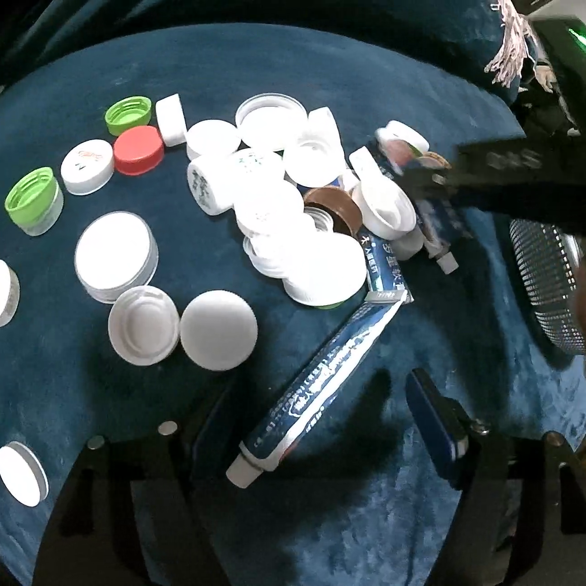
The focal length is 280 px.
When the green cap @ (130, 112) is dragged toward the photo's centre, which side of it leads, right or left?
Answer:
right
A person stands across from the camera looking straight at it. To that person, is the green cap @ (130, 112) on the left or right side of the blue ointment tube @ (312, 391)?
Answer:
right
